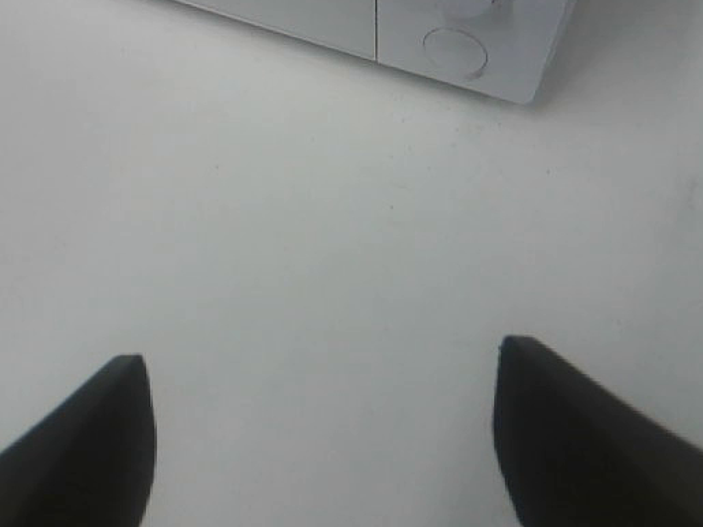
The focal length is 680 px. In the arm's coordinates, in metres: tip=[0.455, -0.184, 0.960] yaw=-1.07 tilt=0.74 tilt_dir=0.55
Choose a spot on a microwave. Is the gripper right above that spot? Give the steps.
Microwave: pixel (459, 0)
Where the gripper would land: (316, 454)
Offset right in the picture ≈ 0.069 m
Offset up in the picture ≈ 0.196 m
Picture right, in the arm's axes = (cos(yaw), sin(yaw)) = (cos(-1.07), sin(-1.07)) = (0.480, -0.877)
Picture up, in the arm's axes = (-sin(yaw), cos(yaw)) = (0.877, 0.480)
Move = offset right × picture right + offset up × picture up = 0.069 × (0.480, -0.877) + 0.196 × (0.877, 0.480) = (0.205, 0.034) m
New position = tip + move = (0.455, -0.184) + (0.205, 0.034) = (0.660, -0.150) m
Length of the move = √(0.205² + 0.034²) = 0.208 m
Lined up (within 0.02 m)? 0.208 ≥ 0.02, so no
